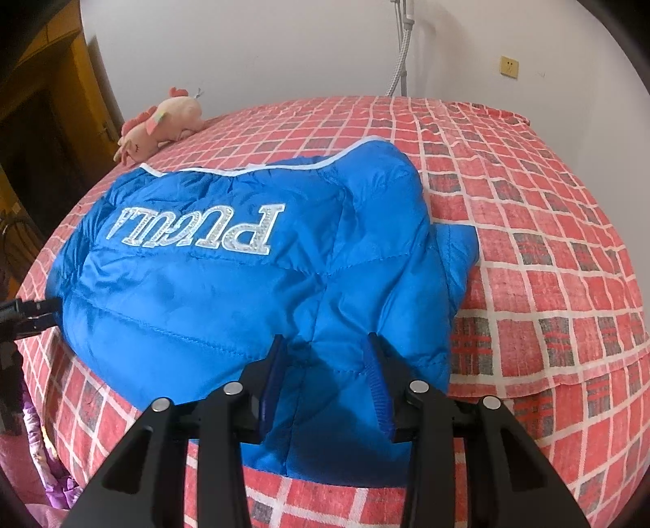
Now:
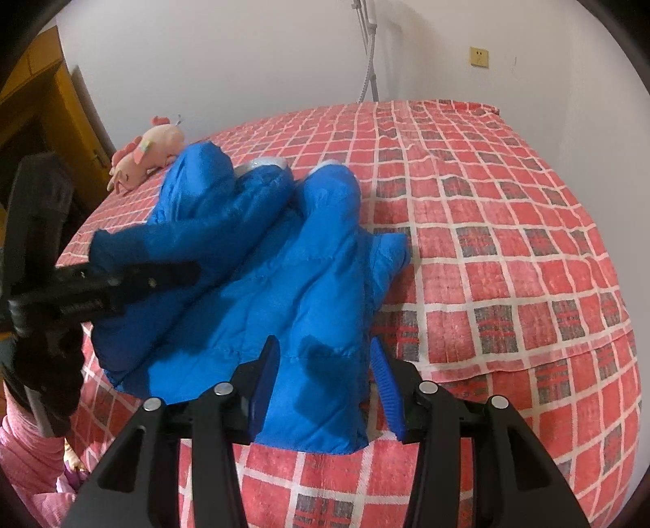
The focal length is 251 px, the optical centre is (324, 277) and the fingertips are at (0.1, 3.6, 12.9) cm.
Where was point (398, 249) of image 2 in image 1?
[471, 243]
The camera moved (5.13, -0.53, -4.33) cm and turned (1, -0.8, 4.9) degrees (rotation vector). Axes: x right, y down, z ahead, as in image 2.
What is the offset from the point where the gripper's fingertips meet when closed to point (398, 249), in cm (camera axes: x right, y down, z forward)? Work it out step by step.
Match in image 1: (471, 243)
Lens distortion: too large to triangulate
Depth by eye ≈ 20.3 cm
Right of the camera ≈ 6.2 cm
Down from the camera ≈ -2.4 cm
From the fingertips = (right, down, depth) − fingertips = (6.2, -2.4, 20.3) − (0.1, 3.6, 12.9) = (6.1, -6.0, 7.4) cm
Between the fingers? no
